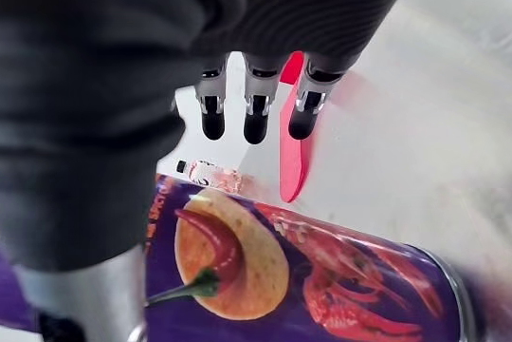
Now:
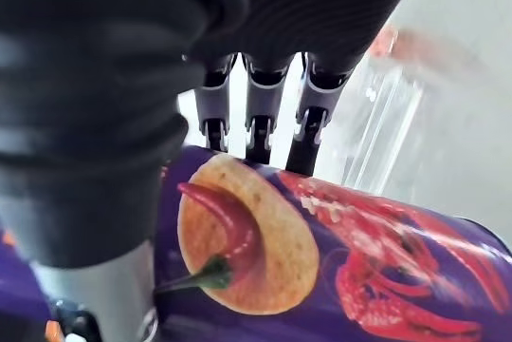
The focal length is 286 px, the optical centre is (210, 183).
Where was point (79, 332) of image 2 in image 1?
on the gripper
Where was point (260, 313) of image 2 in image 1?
moved
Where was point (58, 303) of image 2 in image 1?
on the gripper
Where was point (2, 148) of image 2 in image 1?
moved
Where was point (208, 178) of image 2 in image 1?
moved
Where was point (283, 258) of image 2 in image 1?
moved
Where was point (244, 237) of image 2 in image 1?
moved
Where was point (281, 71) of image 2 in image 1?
on the gripper
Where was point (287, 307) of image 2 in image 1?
moved
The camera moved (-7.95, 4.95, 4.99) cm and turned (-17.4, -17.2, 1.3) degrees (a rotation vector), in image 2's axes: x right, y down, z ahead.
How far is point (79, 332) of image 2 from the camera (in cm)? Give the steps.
Match in image 1: it moves with the camera, so can't triangulate
Depth: about 6.9 cm
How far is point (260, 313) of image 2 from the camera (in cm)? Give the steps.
Match in image 1: it moved, so can't triangulate
Depth: about 8.9 cm
